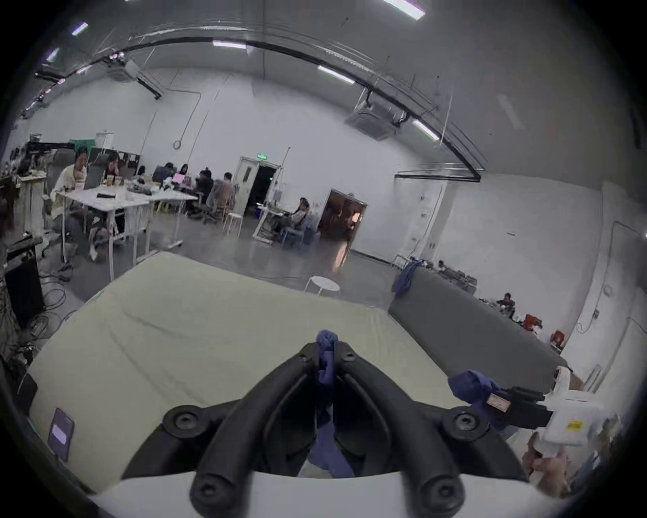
From the camera, how far is the spot at pixel 325,155 in cm? Roughly is fine. Just the number.
=> 648
From the camera, how far is the spot at pixel 453,306 in cm? Roughly is fine. Just the number.
=> 108
From the camera, how far is the spot at pixel 473,170 in cm? Roughly is fine. Just the number.
=> 365
From the camera, how far is the spot at pixel 407,245 in cm? Roughly is fine. Just the number.
=> 823
From the camera, how far is the spot at pixel 481,199 in cm? Roughly is fine. Just the number.
=> 535
From the camera, how far is the spot at pixel 454,239 in cm? Roughly is fine. Just the number.
=> 645
